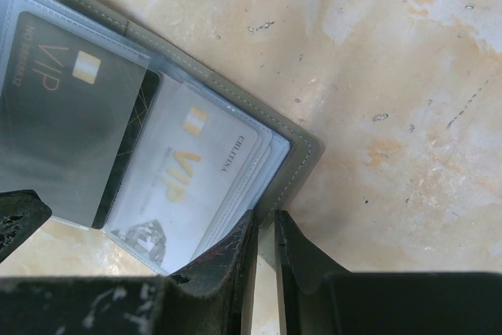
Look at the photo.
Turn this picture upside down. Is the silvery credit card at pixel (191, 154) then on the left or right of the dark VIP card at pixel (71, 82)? Left
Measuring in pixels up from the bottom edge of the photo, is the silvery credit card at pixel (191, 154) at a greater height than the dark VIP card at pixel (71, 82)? No
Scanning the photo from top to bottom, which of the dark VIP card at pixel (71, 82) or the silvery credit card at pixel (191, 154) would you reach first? The dark VIP card
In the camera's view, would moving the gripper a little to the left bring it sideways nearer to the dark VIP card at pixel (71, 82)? Yes
